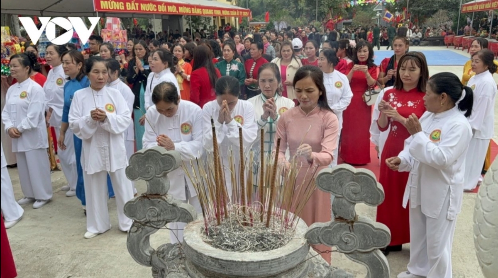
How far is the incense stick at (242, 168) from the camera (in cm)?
145.7
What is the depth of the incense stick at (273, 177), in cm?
139.6
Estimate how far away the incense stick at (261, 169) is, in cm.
145.5
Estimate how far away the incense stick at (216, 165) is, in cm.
140.7
